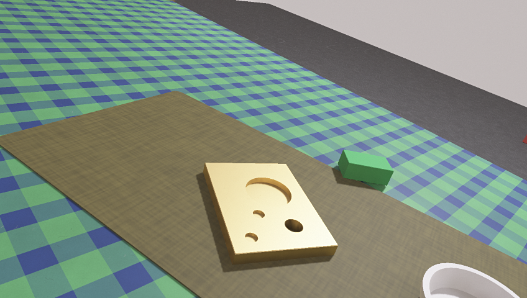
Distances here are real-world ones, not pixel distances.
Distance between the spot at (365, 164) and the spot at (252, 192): 6 inches
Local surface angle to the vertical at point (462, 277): 16 deg
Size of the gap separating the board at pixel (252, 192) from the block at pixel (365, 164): 3 inches
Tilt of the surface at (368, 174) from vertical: 0 deg
